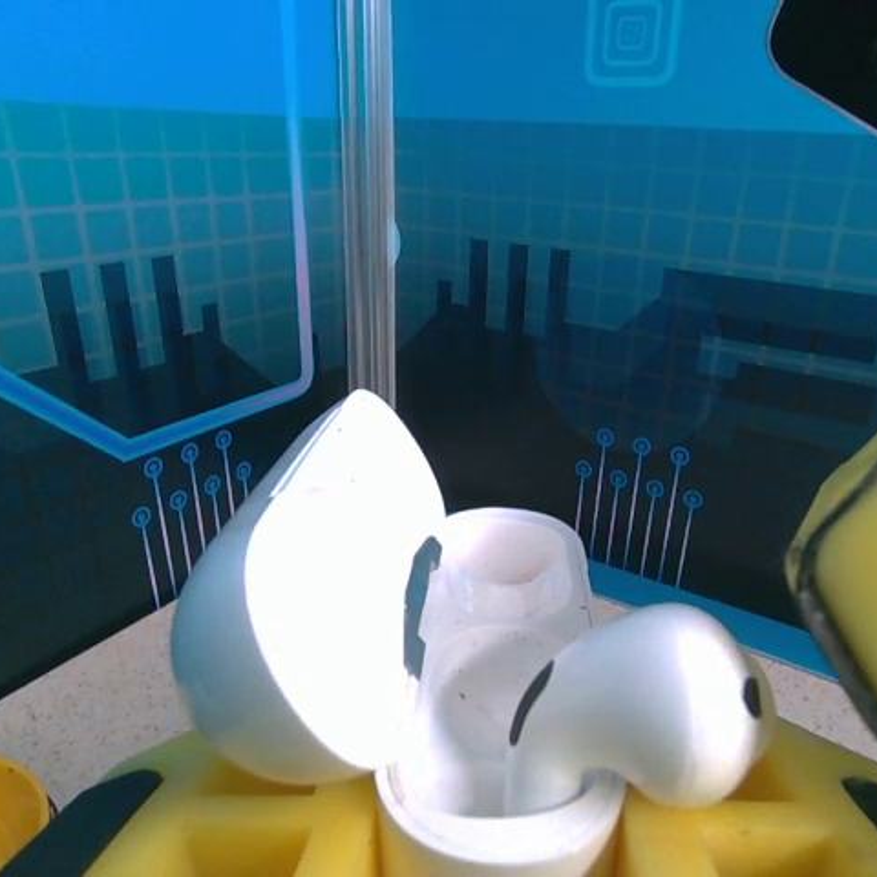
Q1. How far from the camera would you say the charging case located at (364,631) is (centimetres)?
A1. 6.0

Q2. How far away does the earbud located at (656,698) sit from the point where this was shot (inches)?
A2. 1.9

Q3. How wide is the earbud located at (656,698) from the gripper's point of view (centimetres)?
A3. 1.3

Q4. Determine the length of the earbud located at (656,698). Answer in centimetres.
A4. 2.0

